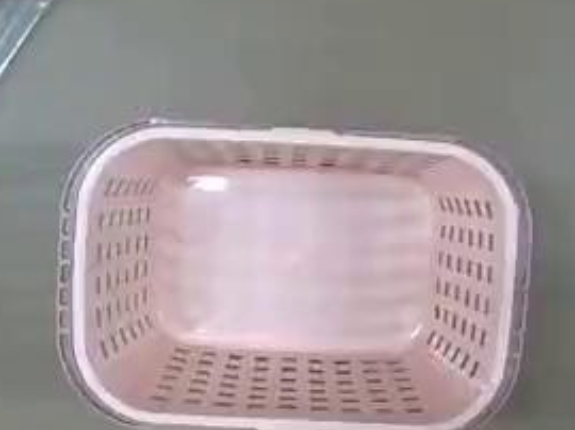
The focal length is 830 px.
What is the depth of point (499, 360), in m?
0.542
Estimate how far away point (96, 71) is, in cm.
68.1
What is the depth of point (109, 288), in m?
0.580
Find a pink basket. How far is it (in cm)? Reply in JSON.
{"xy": [288, 277], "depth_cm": 70.1}
